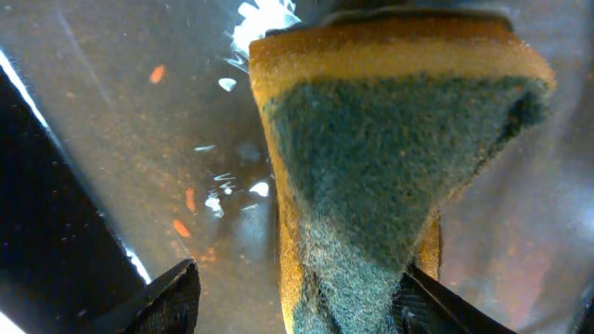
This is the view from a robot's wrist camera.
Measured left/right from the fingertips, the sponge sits 0.019 m to the right.
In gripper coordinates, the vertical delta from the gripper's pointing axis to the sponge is 0.060 m up.
